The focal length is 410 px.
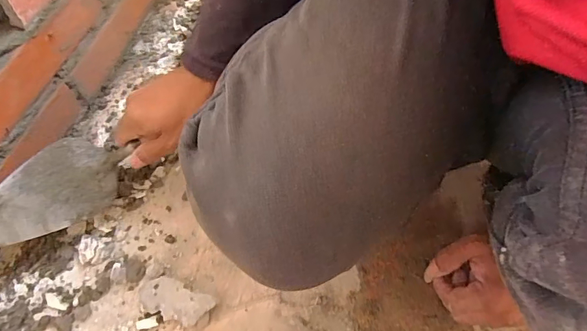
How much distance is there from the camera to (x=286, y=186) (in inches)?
8.63

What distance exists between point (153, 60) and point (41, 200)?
0.264 metres

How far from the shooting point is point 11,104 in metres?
0.440

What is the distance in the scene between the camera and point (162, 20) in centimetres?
63.1

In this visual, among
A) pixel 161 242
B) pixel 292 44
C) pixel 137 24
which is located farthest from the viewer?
pixel 137 24

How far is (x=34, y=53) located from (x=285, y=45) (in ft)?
1.144

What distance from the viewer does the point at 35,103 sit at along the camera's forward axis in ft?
1.571

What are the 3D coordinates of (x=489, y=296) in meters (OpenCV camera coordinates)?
(0.186, 0.124, 0.401)

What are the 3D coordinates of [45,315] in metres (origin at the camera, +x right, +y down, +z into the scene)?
(-0.259, 0.156, 0.426)

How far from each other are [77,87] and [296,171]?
0.433 m

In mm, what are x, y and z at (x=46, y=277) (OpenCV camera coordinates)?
(-272, 123, 449)

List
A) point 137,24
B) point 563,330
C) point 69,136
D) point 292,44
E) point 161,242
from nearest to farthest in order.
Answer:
point 563,330
point 292,44
point 161,242
point 69,136
point 137,24

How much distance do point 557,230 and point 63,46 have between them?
20.82 inches

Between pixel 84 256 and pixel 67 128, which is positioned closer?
pixel 84 256

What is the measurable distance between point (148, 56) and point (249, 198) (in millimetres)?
459

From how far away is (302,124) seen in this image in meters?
0.225

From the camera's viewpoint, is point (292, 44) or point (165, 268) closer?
point (292, 44)

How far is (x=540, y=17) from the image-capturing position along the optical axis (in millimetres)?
214

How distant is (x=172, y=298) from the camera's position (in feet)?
1.415

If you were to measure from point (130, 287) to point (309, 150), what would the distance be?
325 millimetres

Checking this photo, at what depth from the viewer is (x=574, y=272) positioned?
0.159m

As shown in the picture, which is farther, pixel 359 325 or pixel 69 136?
pixel 69 136

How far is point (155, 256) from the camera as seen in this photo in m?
0.464
